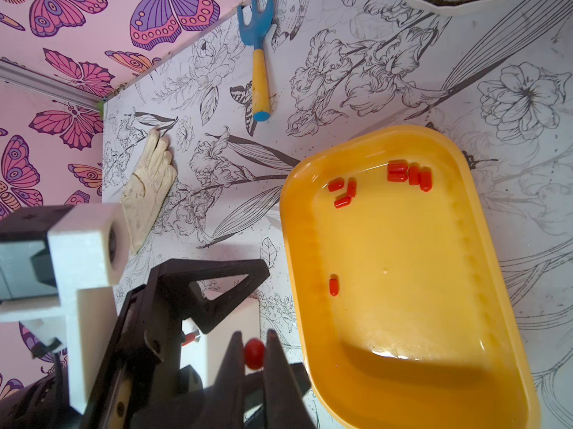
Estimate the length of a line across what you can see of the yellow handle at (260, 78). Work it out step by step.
Physical span ≈ 10.4 cm
Opposite edges: (259, 49), (262, 120)
Apparent span = √((262 − 259)² + (120 − 49)²) = 71 px
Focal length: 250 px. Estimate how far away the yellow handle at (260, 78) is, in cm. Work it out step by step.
Distance from the camera = focal length × physical span ÷ apparent span = 250 × 10.4 ÷ 71 = 36.6 cm
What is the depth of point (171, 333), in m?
0.177
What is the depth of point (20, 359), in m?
0.565
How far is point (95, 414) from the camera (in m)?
0.114
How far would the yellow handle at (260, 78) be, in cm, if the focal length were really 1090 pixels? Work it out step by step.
Distance from the camera = focal length × physical span ÷ apparent span = 1090 × 10.4 ÷ 71 = 159.7 cm
